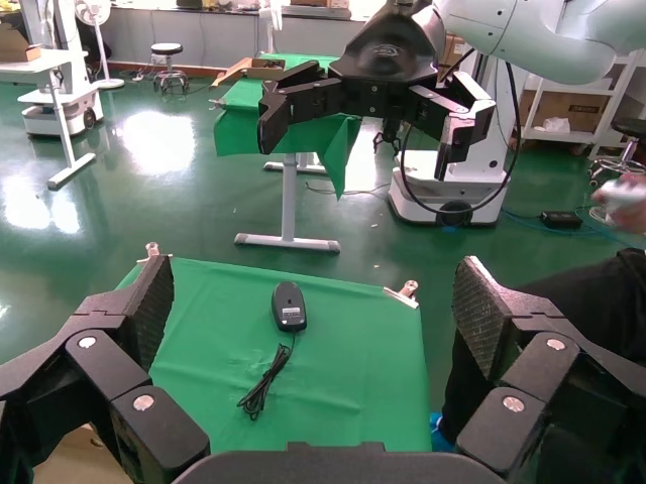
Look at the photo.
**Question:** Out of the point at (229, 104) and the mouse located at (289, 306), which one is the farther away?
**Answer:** point at (229, 104)

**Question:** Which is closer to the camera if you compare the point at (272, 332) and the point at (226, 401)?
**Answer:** point at (226, 401)

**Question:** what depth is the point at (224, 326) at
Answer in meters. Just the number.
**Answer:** 0.920

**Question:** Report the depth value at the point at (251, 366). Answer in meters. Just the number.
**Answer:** 0.834

